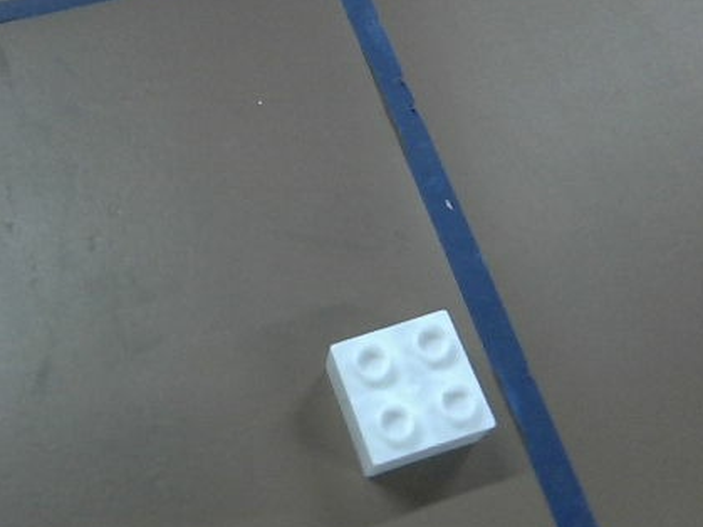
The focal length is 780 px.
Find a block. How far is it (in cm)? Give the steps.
Pixel: (405, 385)
Edges: (388, 328), (430, 455)
Span in pixels = √((430 − 388)² + (455 − 328)²) = 134 px
Actual span ≈ 3.3 cm
Distance from the camera = focal length × actual span ÷ span in pixels = 780 × 3.3 ÷ 134 = 19.2 cm
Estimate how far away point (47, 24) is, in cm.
26.3
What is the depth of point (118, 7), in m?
0.27
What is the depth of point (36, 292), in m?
0.23
